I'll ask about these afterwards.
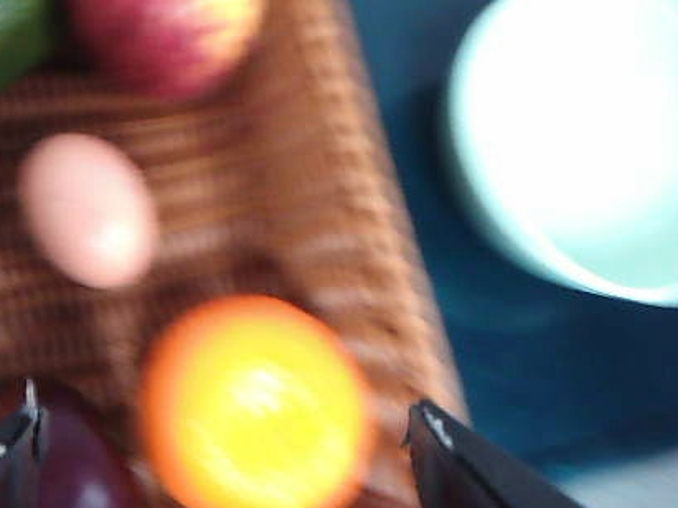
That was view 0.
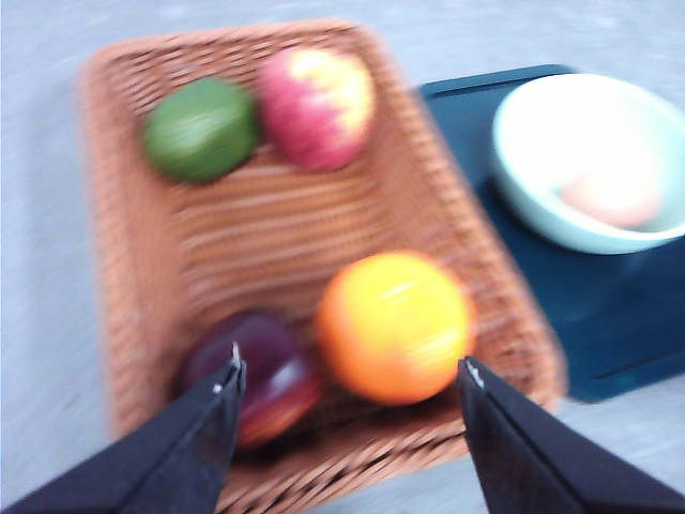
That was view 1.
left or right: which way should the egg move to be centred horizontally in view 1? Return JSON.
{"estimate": "left"}
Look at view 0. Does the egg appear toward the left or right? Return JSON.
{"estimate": "left"}
